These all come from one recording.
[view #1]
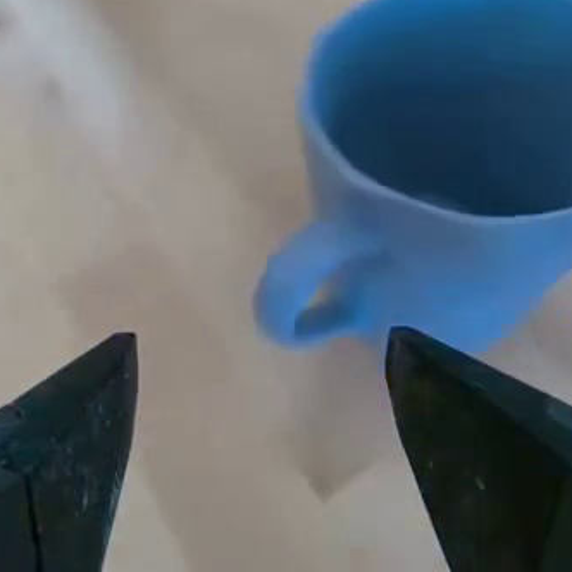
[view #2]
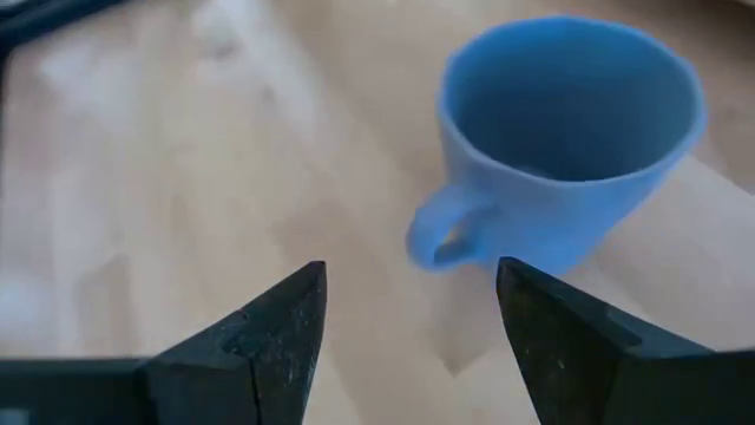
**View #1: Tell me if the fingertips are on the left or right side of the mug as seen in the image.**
Left.

